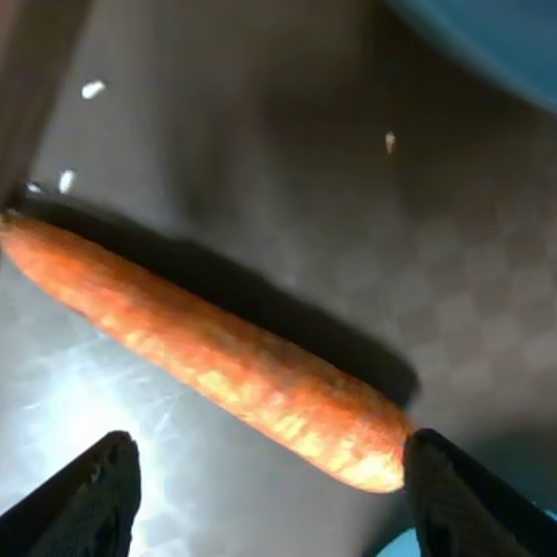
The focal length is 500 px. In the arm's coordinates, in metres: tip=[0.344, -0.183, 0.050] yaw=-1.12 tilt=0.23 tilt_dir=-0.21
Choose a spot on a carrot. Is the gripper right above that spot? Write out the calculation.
Carrot: at (285, 392)
Spot straight below the gripper: (243, 373)
Gap right in the picture ≈ 0.012 m
Gap up in the picture ≈ -0.006 m
Picture right, in the arm's axes = (cos(yaw), sin(yaw)) = (cos(-1.12), sin(-1.12)) = (0.436, -0.900)
Picture up, in the arm's axes = (-sin(yaw), cos(yaw)) = (0.900, 0.436)
Move = gap right · picture right + gap up · picture up = 0.012 · (0.436, -0.900) + (-0.006) · (0.900, 0.436) = (0.000, -0.013) m
Target = tip + move = (0.344, -0.183) + (0.000, -0.013) = (0.344, -0.196) m
Length of the move = √(0.000² + (-0.013)²) = 0.013 m
Lined up (within 0.02 m)? 0.013 < 0.02, so yes
